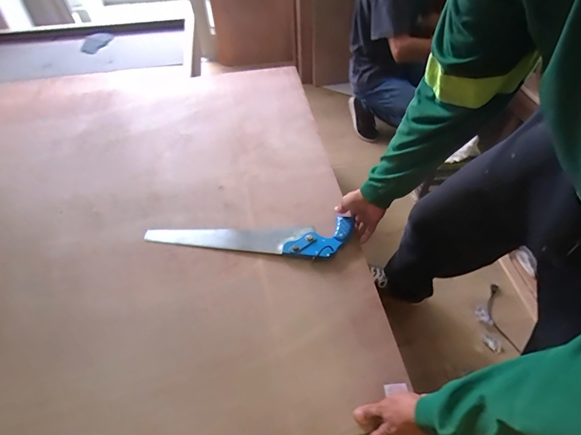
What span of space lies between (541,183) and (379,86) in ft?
3.142

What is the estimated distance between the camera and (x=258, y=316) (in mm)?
664

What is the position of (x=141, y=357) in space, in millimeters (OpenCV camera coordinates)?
(-280, 263, 608)

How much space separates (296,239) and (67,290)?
50.9 cm

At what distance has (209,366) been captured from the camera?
0.582m

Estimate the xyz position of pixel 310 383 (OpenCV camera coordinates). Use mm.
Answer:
(36, 302, 589)

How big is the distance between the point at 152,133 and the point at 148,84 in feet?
1.439

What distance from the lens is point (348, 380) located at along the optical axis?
1.946ft

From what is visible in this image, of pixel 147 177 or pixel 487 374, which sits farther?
pixel 147 177

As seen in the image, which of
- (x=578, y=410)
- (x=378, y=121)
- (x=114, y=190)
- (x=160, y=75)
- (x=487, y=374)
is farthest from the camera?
(x=378, y=121)

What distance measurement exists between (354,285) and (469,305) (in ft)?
2.004

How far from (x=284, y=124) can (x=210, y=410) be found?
0.776 metres

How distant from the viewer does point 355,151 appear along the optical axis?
1461 mm

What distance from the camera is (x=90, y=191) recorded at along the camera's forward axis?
33.51 inches

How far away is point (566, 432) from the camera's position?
0.305 meters

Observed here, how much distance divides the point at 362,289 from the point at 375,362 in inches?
5.63

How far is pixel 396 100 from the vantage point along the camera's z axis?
1.333 m

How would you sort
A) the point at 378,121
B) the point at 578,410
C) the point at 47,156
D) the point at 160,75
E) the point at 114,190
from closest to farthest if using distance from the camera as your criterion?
the point at 578,410
the point at 114,190
the point at 47,156
the point at 160,75
the point at 378,121

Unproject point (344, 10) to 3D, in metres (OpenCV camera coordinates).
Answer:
(0.283, -1.088, 1.696)

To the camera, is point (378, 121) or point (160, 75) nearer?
point (160, 75)

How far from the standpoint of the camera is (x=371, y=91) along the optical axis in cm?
134.9

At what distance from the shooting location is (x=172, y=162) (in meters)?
0.931

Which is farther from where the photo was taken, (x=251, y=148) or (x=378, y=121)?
(x=378, y=121)
